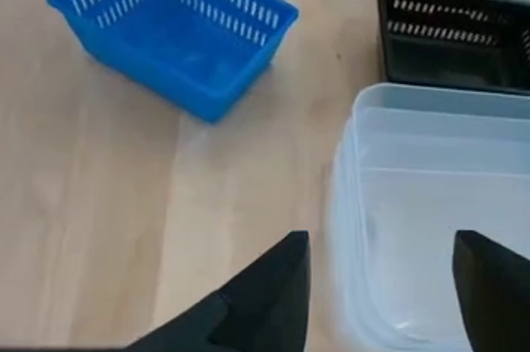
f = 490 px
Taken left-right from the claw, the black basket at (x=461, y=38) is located 4.4 in right.
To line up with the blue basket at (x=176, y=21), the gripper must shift left.
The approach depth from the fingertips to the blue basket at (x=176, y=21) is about 13.6 in.
